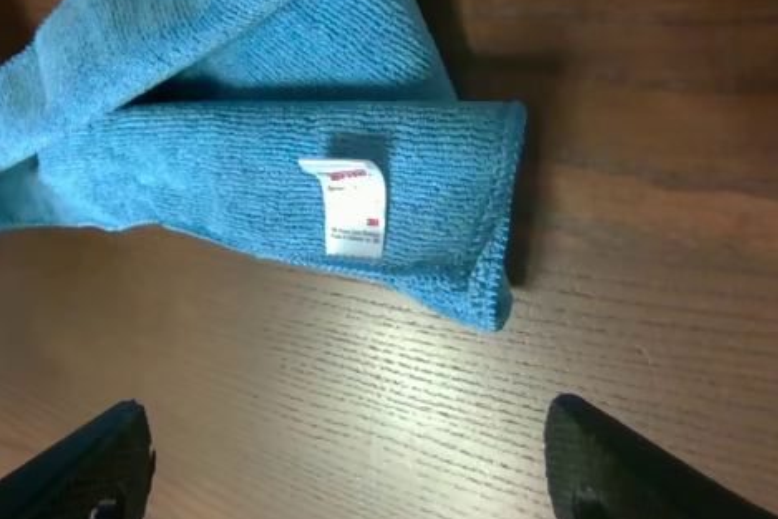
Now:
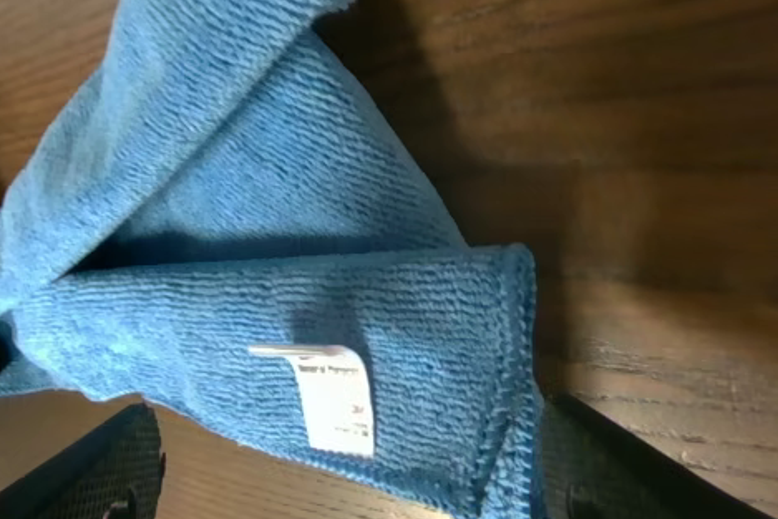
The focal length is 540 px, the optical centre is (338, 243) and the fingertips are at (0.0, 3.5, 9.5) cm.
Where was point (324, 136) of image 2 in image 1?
[379, 6]
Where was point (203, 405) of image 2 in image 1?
[231, 222]
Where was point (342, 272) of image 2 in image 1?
[378, 111]
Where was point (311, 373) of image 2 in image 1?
[338, 192]
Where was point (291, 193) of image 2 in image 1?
[336, 52]
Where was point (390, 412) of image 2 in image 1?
[399, 224]
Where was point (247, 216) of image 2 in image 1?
[286, 70]
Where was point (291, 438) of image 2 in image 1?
[309, 248]
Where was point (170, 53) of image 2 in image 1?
out of view
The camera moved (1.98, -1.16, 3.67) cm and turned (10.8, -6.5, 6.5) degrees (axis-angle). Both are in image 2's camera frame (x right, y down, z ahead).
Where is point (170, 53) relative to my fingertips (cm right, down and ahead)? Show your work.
Same point in image 1: out of view, so can't triangulate
Depth ≈ 12.4 cm
Right of the camera = (x − centre x) × depth / focal length = (170 − 338) × 12.4 / 540 = -3.9 cm
Down from the camera = (y − centre y) × depth / focal length = (53 − 243) × 12.4 / 540 = -4.4 cm
From the fingertips = (right, down, depth) − fingertips = (-3.9, -4.4, 12.4) − (0.0, 3.5, 9.5) = (-3.9, -7.9, 2.9) cm
Is that point where the fingertips would close? no
